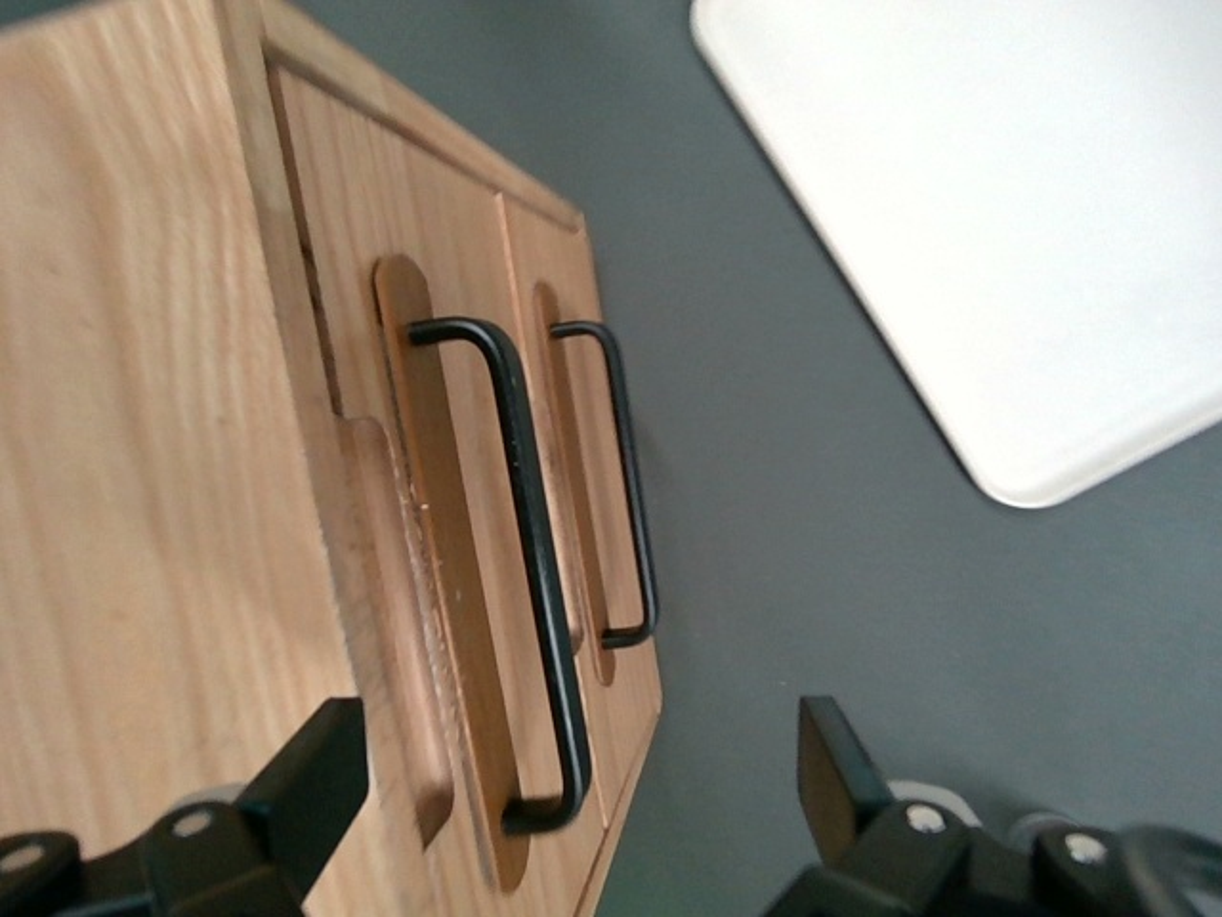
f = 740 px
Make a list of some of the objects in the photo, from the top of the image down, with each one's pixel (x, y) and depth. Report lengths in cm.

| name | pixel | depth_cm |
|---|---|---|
| white tray | [1024, 197] | 42.9 |
| wooden cabinet | [294, 415] | 16.2 |

